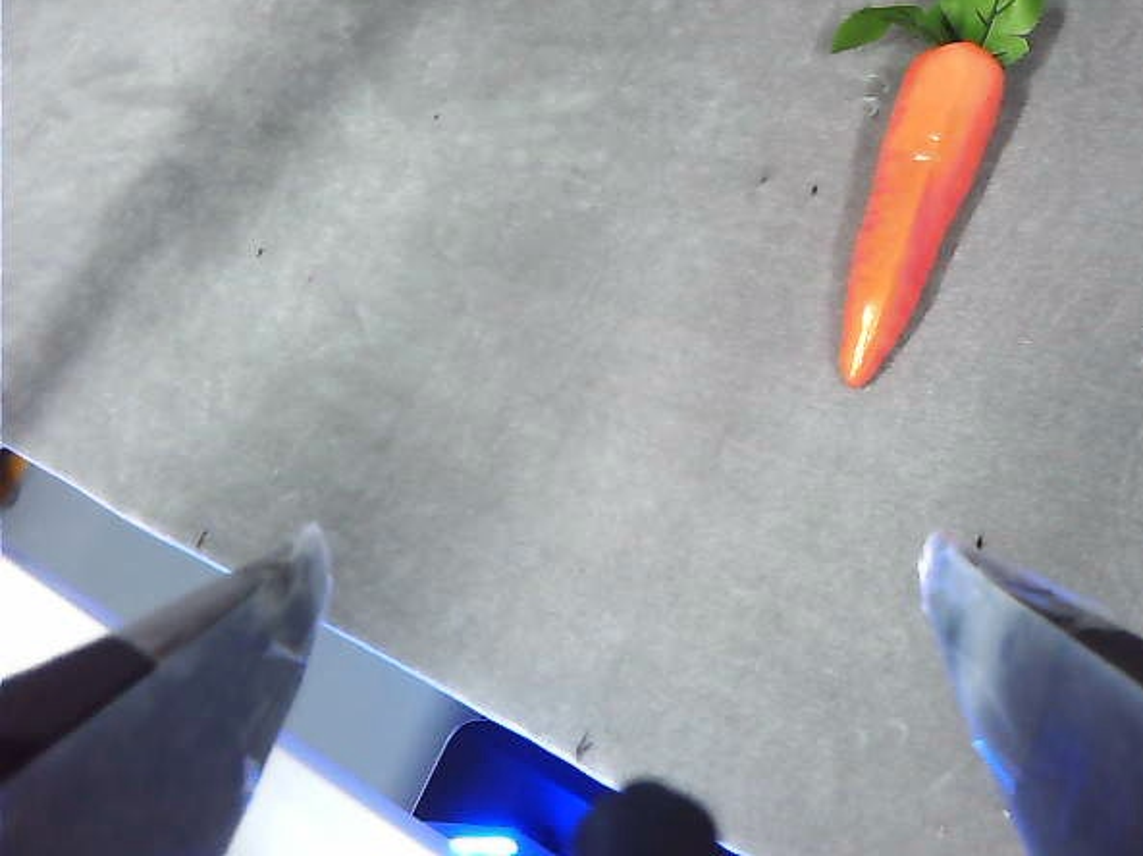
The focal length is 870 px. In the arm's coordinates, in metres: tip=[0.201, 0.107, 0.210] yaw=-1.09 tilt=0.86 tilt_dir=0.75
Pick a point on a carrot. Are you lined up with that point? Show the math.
Carrot: at (924, 191)
Spot straight below the gripper: (791, 704)
Offset right in the picture: about 0.066 m
Offset up in the picture: about 0.179 m
Picture right, in the arm's axes = (cos(yaw), sin(yaw)) = (cos(-1.09), sin(-1.09)) = (0.462, -0.887)
Picture up, in the arm's axes = (-sin(yaw), cos(yaw)) = (0.887, 0.462)
Move = offset right * picture right + offset up * picture up = 0.066 * (0.462, -0.887) + 0.179 * (0.887, 0.462) = (0.189, 0.024) m
Goal = tip + move = (0.201, 0.107) + (0.189, 0.024) = (0.390, 0.131) m
Length of the move = sqrt(0.189^2 + 0.024^2) = 0.191 m
Lined up (within 0.02 m)? 0.191 >= 0.02, so no
